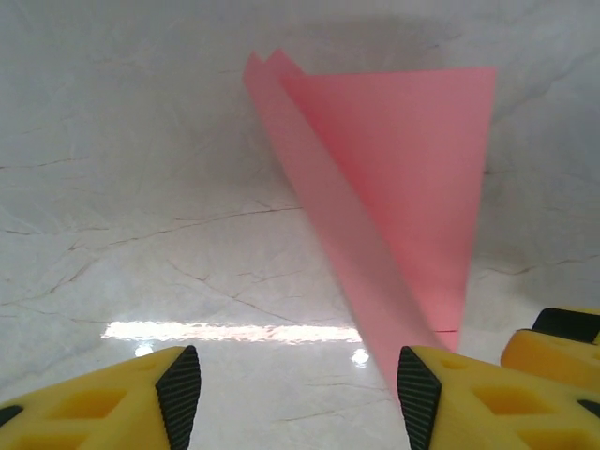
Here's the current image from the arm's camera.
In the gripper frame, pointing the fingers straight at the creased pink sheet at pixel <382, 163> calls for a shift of 0.04 m right and 0.03 m up.
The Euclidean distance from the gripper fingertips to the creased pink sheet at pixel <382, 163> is 0.09 m.
